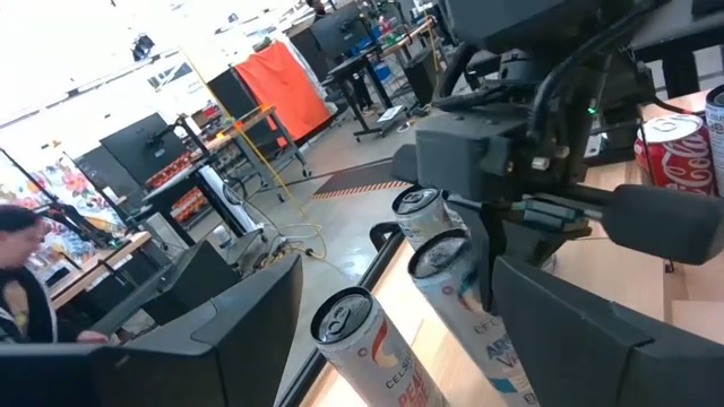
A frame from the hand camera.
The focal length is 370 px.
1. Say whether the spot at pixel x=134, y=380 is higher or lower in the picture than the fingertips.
lower
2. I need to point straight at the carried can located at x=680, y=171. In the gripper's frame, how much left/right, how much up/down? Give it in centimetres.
right 31.3 centimetres and down 3.7 centimetres
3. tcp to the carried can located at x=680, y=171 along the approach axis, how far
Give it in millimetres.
about 267 millimetres
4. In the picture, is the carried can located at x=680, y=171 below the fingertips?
no
